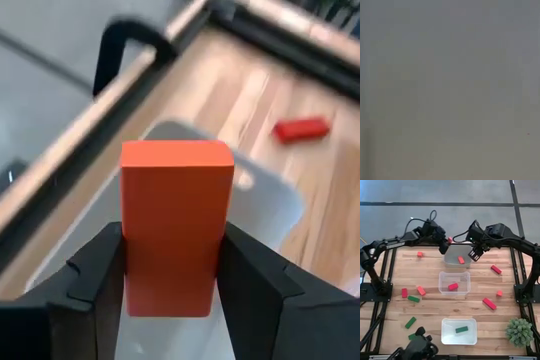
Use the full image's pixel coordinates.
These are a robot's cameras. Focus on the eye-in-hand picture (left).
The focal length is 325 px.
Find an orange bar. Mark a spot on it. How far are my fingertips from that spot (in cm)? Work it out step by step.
Where the fingertips would meet: at (170, 240), depth: about 11.0 cm
Orange bar: at (175, 224), depth: about 9.0 cm
Ahead = object depth - fingertip depth = 9.0 - 11.0 = -2.0 cm
Right of the fingertips: about 0.0 cm
Down from the fingertips: about -0.8 cm
Straight-line distance = sqrt(ahead^2 + right^2 + down^2) = sqrt((-2.0)^2 + 0.0^2 + (-0.8)^2) = 2.2 cm
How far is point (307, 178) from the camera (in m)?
0.389
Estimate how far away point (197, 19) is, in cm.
49.8
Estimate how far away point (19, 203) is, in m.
0.282
